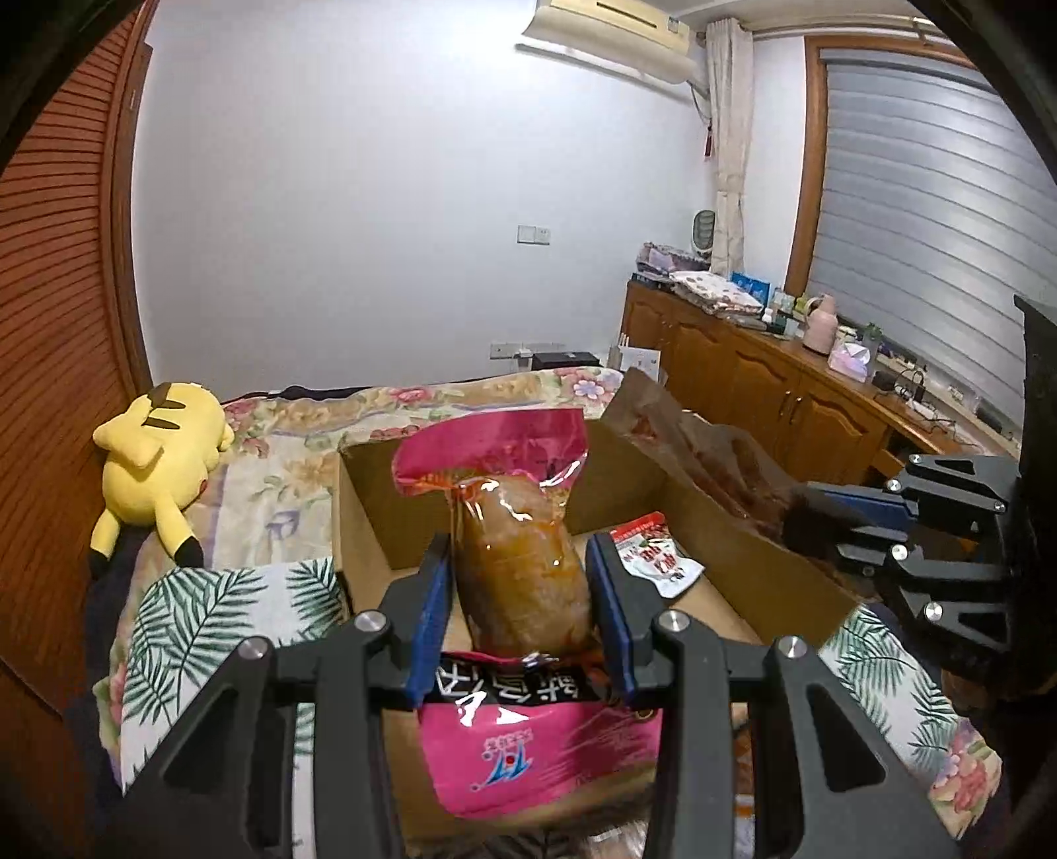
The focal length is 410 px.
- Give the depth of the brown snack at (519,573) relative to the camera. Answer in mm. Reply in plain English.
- The camera sees the brown snack at (519,573) at a depth of 94 mm.
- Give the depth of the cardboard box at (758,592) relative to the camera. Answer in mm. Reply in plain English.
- The camera sees the cardboard box at (758,592) at a depth of 286 mm.
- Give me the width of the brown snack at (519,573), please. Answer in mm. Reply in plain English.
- In reality, the brown snack at (519,573) is 32 mm wide.
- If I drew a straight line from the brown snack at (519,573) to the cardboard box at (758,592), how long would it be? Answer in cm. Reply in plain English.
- The actual distance between the brown snack at (519,573) and the cardboard box at (758,592) is close to 29.3 cm.
